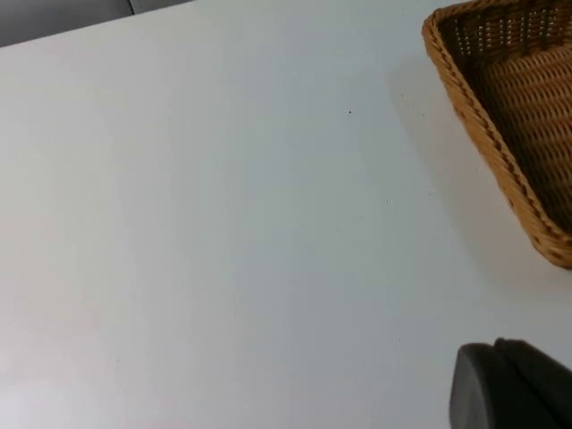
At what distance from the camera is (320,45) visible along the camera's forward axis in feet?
2.12

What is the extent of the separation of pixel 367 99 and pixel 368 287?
226mm

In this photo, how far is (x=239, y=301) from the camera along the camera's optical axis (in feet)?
1.50

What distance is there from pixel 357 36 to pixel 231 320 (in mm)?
383

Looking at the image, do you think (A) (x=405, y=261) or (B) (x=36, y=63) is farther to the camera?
(B) (x=36, y=63)

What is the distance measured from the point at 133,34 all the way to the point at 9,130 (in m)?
0.20

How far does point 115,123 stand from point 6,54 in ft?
0.79

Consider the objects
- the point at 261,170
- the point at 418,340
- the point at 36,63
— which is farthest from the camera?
the point at 36,63

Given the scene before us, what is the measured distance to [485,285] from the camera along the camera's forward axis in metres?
0.43

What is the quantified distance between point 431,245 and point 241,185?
7.41 inches

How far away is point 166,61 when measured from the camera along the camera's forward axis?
67.0 cm

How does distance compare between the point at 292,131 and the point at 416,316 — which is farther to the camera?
the point at 292,131

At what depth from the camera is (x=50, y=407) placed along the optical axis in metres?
0.42

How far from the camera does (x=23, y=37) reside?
79.6 cm

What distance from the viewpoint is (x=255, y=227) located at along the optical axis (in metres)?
0.50

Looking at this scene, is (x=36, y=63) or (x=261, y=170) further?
(x=36, y=63)

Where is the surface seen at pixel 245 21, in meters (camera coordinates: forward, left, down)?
(0.697, 0.056, -0.256)

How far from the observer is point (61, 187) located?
56.5 cm

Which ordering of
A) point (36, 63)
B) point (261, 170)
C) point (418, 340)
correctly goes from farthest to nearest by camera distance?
1. point (36, 63)
2. point (261, 170)
3. point (418, 340)

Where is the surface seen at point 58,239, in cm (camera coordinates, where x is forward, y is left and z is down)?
(52.3, 21.8, 1.5)

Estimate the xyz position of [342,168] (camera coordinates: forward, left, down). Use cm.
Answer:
(52.7, -5.1, -5.4)

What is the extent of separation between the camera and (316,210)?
1.645ft

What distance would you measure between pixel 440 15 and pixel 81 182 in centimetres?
38.9
